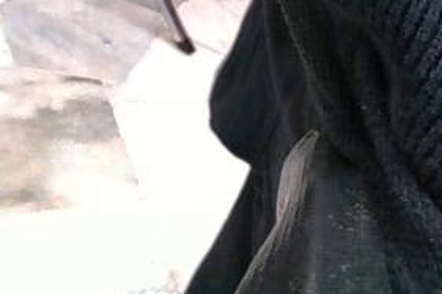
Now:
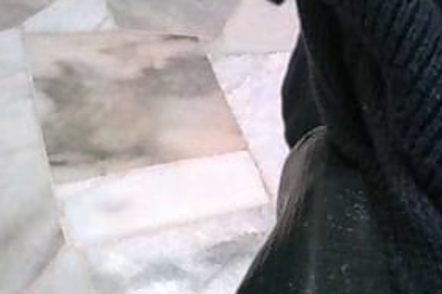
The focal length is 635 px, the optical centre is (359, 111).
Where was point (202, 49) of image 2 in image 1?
[104, 93]
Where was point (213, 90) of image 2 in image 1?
[112, 136]
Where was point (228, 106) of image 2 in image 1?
[127, 153]
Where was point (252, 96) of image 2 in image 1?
[153, 145]
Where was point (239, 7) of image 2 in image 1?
[148, 53]
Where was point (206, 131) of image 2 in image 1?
[101, 178]
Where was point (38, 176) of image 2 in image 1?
out of view
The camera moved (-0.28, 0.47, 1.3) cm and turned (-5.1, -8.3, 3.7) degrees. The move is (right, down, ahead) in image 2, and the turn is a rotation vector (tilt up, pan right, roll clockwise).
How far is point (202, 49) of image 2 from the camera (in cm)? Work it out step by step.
In image 1: (104, 93)
Lens distortion: small
Corrected for the turn = (104, 93) rotated by (5.1, 8.3, -3.7) degrees = (202, 51)
Parallax in y = 51 - 49 = 2 px, too small to triangulate
Depth by eye ~ 120.4 cm
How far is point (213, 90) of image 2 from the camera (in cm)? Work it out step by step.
In image 1: (112, 136)
Lens distortion: small
Corrected for the turn = (112, 136) rotated by (5.1, 8.3, -3.7) degrees = (213, 92)
Parallax in y = 92 - 90 = 2 px, too small to triangulate
Depth by eye ~ 114.1 cm
